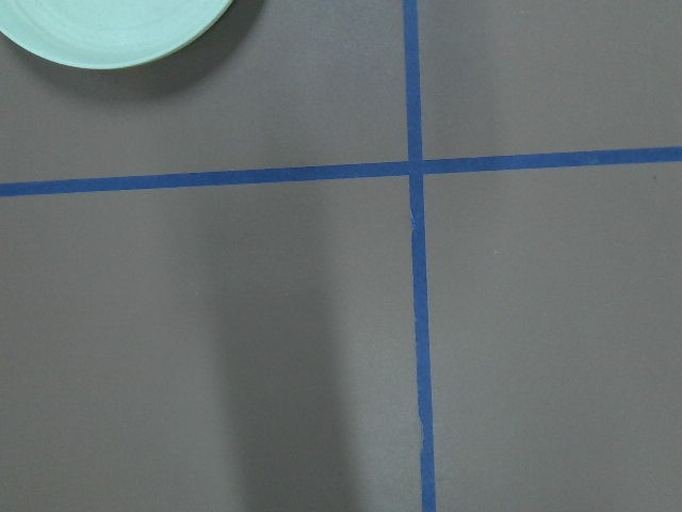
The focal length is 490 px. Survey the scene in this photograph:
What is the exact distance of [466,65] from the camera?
34.7 cm

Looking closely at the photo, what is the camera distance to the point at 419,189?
13.92 inches

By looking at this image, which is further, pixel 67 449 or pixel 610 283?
pixel 67 449

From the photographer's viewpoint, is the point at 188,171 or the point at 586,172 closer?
the point at 586,172

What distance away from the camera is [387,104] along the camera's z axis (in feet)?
1.157

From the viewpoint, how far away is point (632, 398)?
1.138 feet

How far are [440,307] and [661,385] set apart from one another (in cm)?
16.3

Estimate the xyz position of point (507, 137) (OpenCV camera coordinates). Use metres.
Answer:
(0.117, -0.083, 0.346)

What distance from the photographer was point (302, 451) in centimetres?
37.0

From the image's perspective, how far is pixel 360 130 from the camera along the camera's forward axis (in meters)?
0.355

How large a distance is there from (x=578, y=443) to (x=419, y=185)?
0.713 ft

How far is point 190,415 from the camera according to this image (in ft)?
1.235

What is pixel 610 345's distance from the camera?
1.137 feet

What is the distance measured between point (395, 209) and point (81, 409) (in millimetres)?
289

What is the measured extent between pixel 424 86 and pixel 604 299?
7.74 inches

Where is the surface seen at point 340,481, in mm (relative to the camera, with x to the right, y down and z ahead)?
(-1, 170, 368)

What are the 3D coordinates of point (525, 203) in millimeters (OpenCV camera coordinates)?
(130, -36, 347)

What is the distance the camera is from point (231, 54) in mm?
360

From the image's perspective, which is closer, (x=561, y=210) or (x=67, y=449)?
(x=561, y=210)

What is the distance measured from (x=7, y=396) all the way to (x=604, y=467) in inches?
17.99

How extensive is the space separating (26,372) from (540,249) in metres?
0.404
